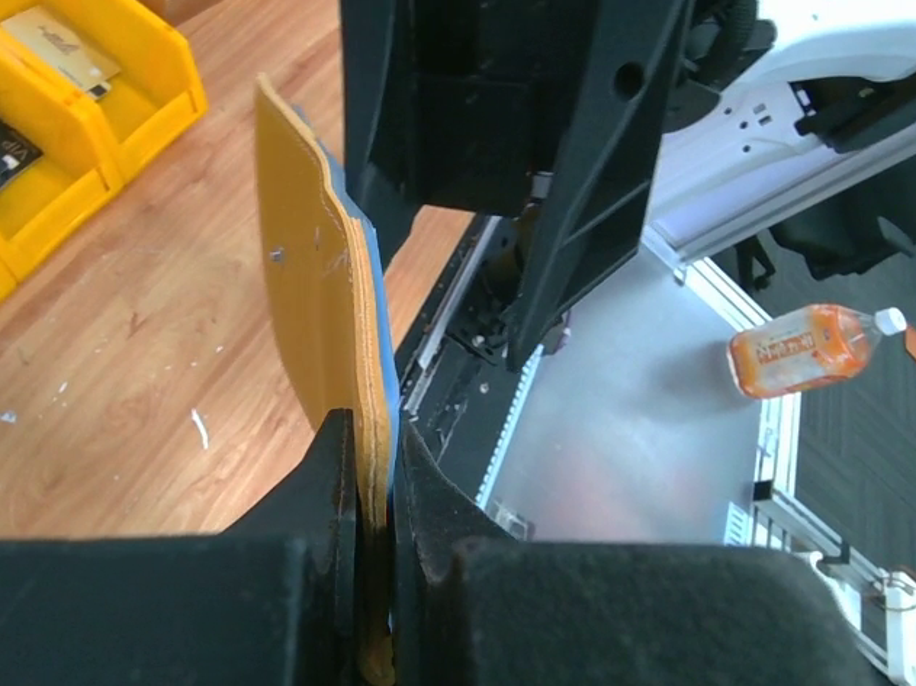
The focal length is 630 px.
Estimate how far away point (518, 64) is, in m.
0.191
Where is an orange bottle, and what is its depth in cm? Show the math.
Pixel: (804, 351)
Endpoints: (807, 306), (829, 383)
Span in pixels = sqrt((829 - 807)^2 + (383 - 306)^2) = 80 px
Physical span: about 10.3 cm
Distance = focal length * physical span / span in pixels = 630 * 10.3 / 80 = 81.1 cm
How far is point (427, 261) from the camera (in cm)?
68.6
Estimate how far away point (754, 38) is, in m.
0.295
